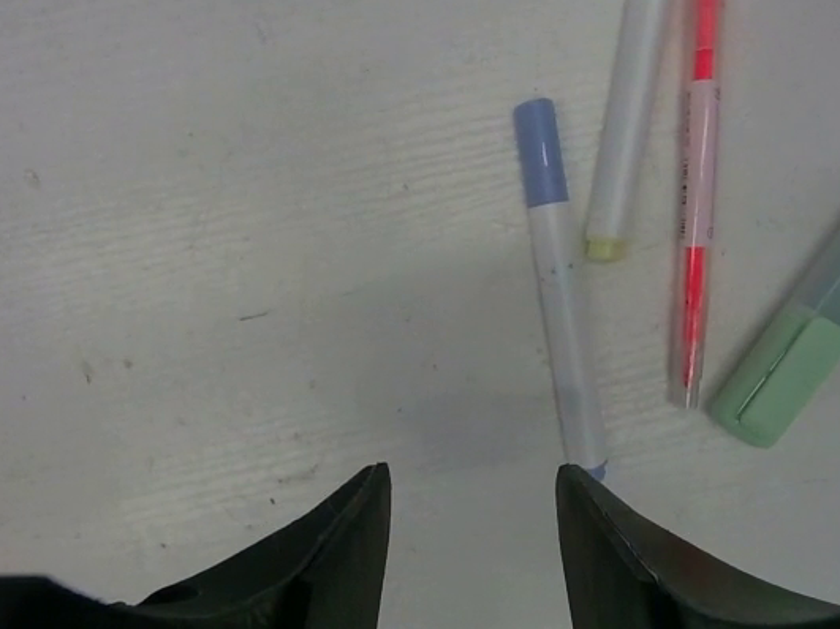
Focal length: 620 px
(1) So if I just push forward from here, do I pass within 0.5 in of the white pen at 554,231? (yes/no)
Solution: No
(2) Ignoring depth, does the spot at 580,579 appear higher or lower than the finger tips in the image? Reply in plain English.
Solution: The spot at 580,579 is lower in the image.
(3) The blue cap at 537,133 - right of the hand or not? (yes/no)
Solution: Yes
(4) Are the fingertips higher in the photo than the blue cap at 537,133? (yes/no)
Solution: No.
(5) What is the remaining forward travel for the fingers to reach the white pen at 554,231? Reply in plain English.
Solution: The approach-axis offset between the TCP and the white pen at 554,231 is 3.1 in.
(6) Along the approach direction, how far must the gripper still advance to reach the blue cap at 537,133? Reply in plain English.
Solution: Along where the gripper points, the separation between its tips and the blue cap at 537,133 is 3.8 in.
